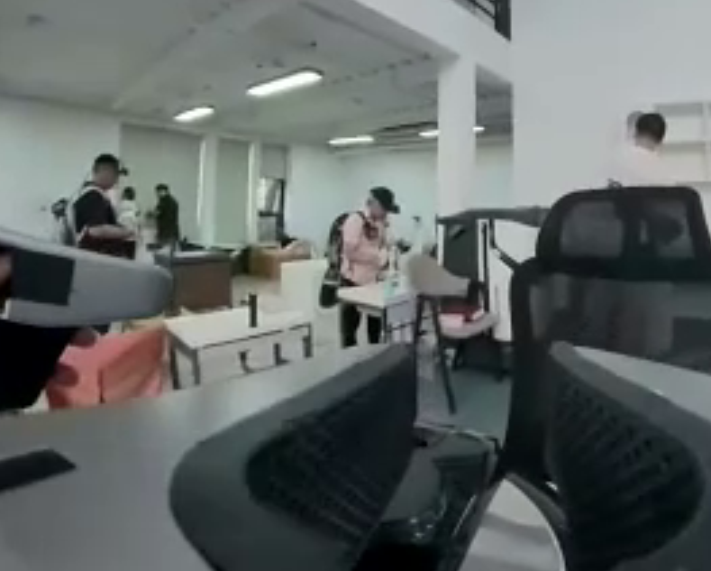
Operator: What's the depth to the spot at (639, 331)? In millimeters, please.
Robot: Approx. 631mm
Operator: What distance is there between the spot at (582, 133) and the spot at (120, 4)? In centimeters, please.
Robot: Approx. 426.0cm
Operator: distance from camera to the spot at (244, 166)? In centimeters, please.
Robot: Approx. 661.3cm
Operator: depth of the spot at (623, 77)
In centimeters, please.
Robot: Approx. 269.3cm
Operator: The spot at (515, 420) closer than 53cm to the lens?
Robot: No
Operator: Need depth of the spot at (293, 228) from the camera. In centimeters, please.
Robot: Approx. 707.1cm
